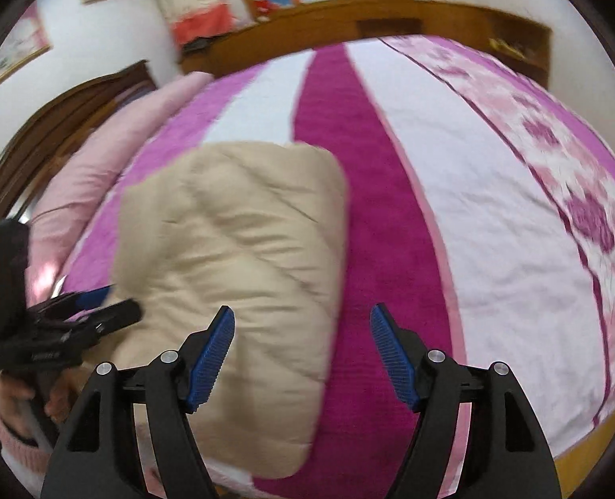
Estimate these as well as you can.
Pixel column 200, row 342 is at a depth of 80 millimetres.
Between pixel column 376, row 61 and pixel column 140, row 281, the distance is 936 millimetres.
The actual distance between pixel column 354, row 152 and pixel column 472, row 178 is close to 187 millimetres.
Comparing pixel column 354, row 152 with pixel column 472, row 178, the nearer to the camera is pixel column 472, row 178.
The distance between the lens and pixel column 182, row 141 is 658 millimetres.
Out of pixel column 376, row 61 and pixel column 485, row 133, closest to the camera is pixel column 485, row 133.
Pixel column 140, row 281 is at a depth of 158 millimetres.
